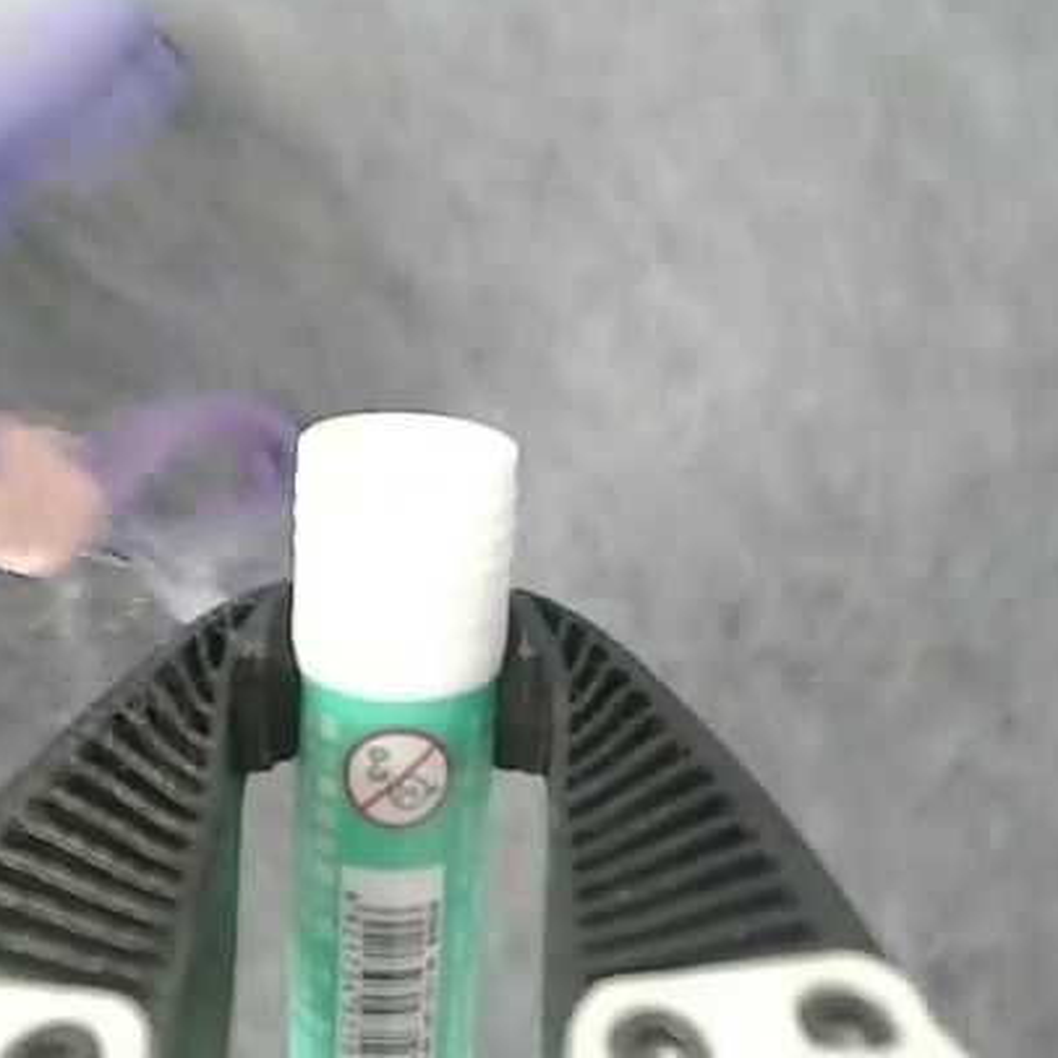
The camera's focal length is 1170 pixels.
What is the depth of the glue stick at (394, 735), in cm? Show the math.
True size ≈ 1.9 cm
Endpoints: (300, 733), (491, 738)
Size in pixels = √((491 - 300)² + (738 - 733)²) = 191 px
Depth = focal length · true size / size in pixels = 1170 · 1.9 / 191 = 11.6 cm
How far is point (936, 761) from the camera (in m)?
0.246
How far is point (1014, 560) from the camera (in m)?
0.257
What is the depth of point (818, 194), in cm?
27.5
